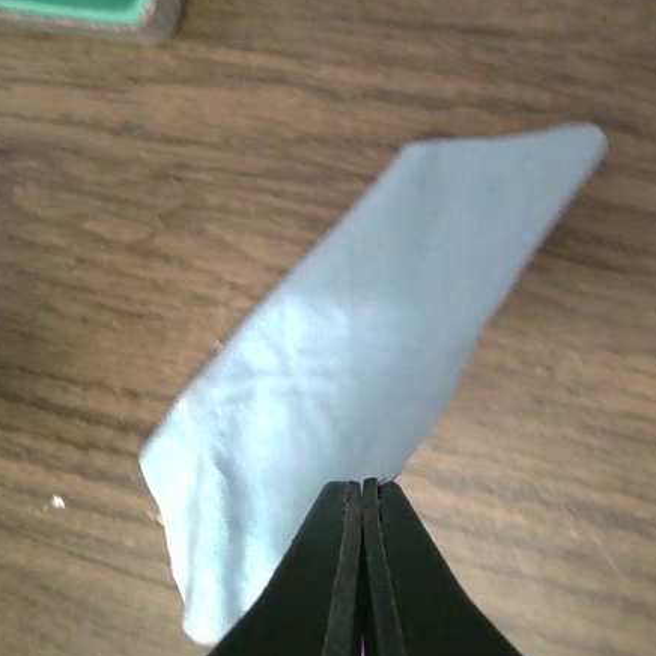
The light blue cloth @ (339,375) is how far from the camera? 16.1 cm
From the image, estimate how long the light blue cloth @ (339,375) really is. 16.5 cm
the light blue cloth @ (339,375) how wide 5.6 cm
